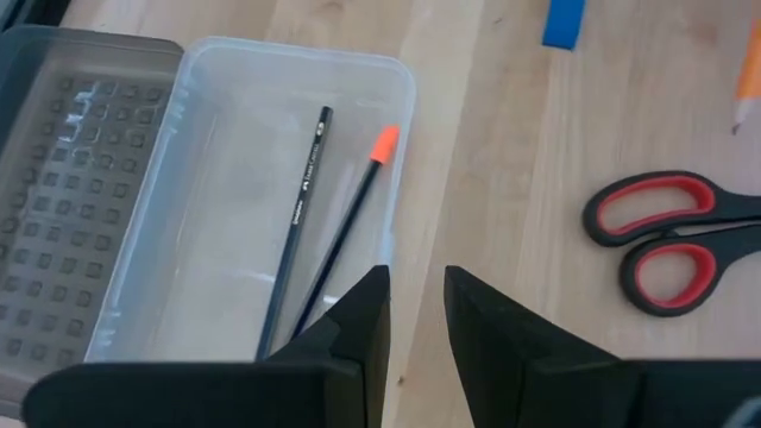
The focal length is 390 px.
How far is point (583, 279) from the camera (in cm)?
20.6
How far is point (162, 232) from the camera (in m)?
0.219
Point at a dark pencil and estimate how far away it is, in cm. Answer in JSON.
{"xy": [326, 114], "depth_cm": 23.2}
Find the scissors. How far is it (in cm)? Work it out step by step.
Position in the image: (717, 247)
Endpoints: (647, 172), (716, 284)
Size in pixels = √((716 − 647)² + (284 − 172)²) = 132 px
Real size ≈ 6.5 cm
Distance from the camera = focal length × real size / size in pixels = 390 × 6.5 / 132 = 19.2 cm
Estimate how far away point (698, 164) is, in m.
0.215
